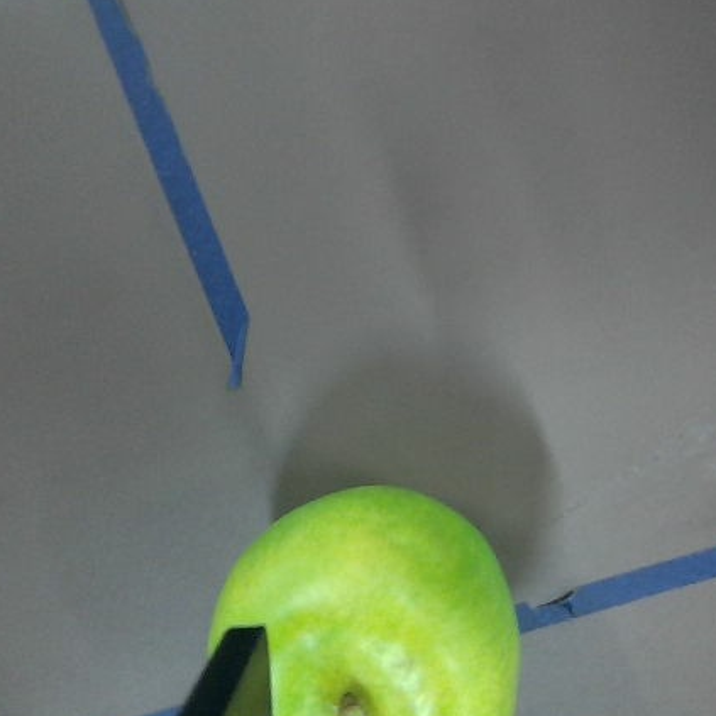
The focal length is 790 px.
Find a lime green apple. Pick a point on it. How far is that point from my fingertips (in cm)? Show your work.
Where the fingertips would meet: pixel (503, 639), depth ≈ 16.0 cm
Lime green apple: pixel (376, 588), depth ≈ 18.4 cm
Ahead = object depth - fingertip depth = 18.4 - 16.0 = 2.4 cm
Right of the fingertips ≈ -2.8 cm
Down from the fingertips ≈ -0.3 cm
Distance = sqrt(ahead^2 + right^2 + down^2) = sqrt(2.4^2 + (-2.8)^2 + (-0.3)^2) = 3.7 cm
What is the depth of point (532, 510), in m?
0.239
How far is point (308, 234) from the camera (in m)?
0.225
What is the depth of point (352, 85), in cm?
21.7
